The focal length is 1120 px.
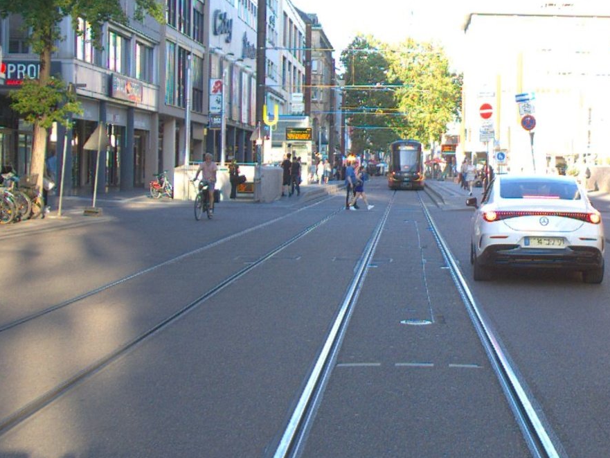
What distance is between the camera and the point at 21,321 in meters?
11.6

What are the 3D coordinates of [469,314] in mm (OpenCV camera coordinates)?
(1798, 892, 12209)

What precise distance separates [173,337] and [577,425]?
4.67 meters

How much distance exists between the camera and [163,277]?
15.9 m

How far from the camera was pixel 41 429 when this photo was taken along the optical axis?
6918mm

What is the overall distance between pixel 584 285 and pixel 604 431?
340 inches

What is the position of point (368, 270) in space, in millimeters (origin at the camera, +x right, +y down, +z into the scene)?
(992, 612, 17400)

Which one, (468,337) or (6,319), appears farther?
(6,319)

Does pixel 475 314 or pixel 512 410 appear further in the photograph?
pixel 475 314

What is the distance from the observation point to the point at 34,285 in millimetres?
14780

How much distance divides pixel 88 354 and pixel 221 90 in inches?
2558

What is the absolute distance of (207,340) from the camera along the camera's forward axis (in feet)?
33.3

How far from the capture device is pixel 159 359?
9234 millimetres

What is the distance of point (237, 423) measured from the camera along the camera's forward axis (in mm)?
7153

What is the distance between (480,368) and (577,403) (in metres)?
1.47

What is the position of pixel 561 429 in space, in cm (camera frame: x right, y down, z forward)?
(154, 116, 667)

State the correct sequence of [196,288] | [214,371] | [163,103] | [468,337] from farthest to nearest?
[163,103]
[196,288]
[468,337]
[214,371]

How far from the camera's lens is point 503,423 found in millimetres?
6815

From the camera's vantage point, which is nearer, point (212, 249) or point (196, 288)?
point (196, 288)

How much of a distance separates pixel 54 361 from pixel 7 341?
1.28 meters

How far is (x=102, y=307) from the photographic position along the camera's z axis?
503 inches

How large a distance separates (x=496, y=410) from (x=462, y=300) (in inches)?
239

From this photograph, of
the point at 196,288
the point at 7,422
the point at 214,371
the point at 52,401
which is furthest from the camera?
the point at 196,288
